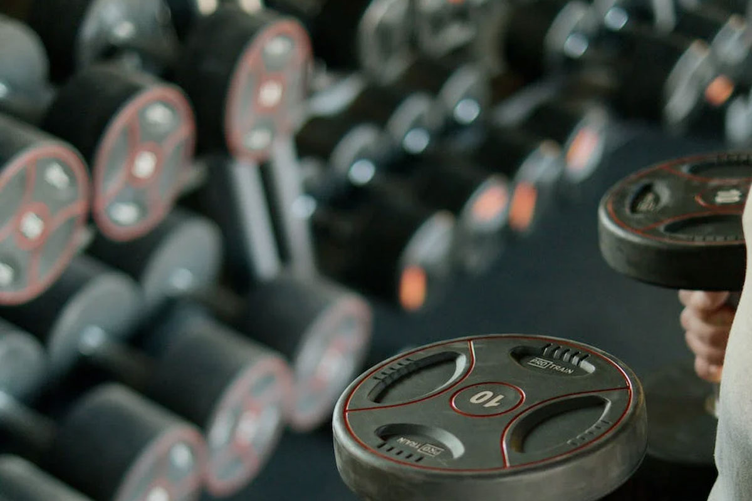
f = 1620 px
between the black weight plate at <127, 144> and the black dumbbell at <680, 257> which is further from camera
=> The black weight plate.
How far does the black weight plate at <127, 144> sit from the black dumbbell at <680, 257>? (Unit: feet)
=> 2.4 ft.
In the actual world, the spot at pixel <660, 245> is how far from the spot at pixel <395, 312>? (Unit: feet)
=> 3.6 ft.
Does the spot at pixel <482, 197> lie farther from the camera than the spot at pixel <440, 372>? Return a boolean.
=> True
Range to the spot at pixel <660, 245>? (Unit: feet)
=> 4.5 ft.
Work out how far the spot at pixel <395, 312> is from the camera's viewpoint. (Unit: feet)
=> 8.0 ft.
